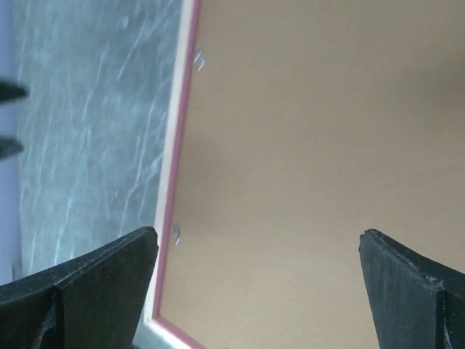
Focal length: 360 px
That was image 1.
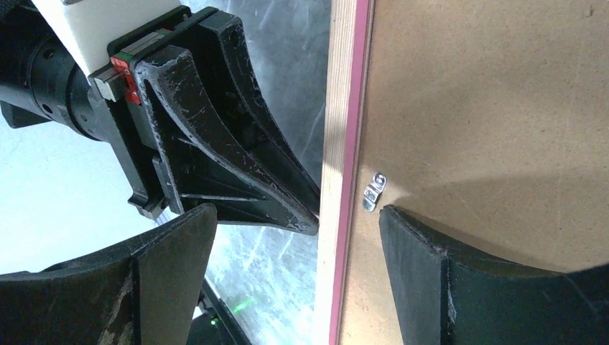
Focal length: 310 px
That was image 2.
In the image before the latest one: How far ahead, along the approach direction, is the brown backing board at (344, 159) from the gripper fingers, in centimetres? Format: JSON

{"answer_cm": 13.0}

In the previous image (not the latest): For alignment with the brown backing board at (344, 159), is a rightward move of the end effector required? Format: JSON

{"answer": true}

